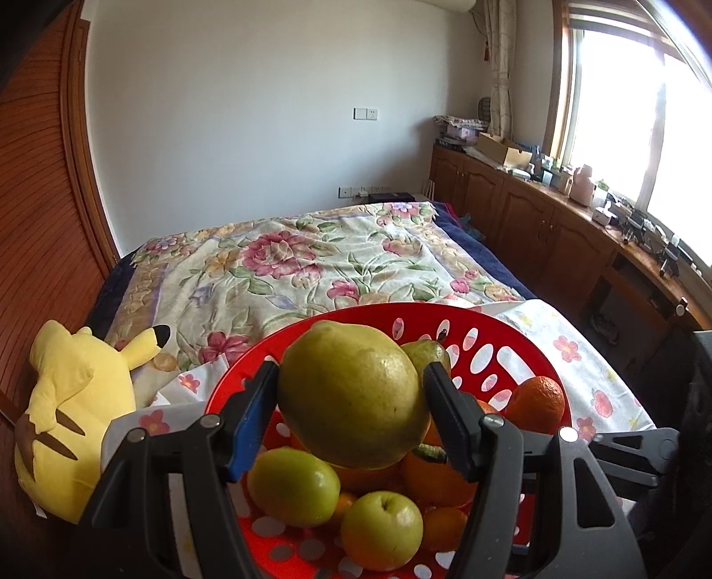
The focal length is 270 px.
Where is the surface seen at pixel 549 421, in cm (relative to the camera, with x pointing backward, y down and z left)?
(-12.4, 7.8, -12.1)

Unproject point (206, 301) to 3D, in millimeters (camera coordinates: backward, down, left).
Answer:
(-732, 18, 438)

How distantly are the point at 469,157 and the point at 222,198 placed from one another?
169.4 centimetres

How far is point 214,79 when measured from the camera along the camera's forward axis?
1.097 meters

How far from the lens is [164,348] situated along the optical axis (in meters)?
0.569

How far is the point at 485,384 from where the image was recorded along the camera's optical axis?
216 mm

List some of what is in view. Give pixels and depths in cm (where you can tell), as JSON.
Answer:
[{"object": "red perforated basket", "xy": [503, 330], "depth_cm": 20.3}, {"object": "yellow plush toy", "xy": [67, 410]}, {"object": "floral cover", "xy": [289, 263], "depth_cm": 89.6}, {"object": "large yellow-green pear", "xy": [352, 397], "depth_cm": 8.7}]

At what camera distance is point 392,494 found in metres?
0.125

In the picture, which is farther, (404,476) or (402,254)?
(402,254)

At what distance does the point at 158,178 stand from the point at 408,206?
1.606 meters

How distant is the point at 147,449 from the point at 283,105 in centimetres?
184.9

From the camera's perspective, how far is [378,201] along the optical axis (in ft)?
6.389

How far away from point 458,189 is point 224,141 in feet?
5.298

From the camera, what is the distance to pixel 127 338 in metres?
0.518

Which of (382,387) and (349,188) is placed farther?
(349,188)

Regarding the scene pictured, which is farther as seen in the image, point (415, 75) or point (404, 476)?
point (415, 75)

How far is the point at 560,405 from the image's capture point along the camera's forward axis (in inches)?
4.95

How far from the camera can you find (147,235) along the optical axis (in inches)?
61.27
